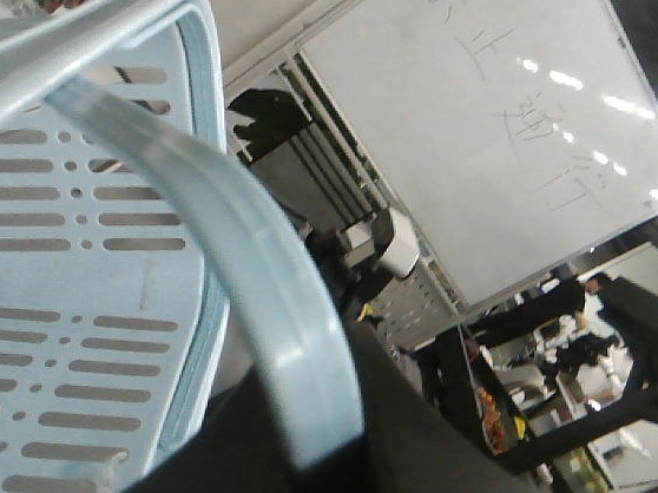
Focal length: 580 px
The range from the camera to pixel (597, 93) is 1.8 metres.
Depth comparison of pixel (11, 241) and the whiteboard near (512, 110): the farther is the whiteboard near (512, 110).
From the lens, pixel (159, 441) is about 0.3 metres away.
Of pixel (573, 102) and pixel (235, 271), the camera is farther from pixel (573, 102).
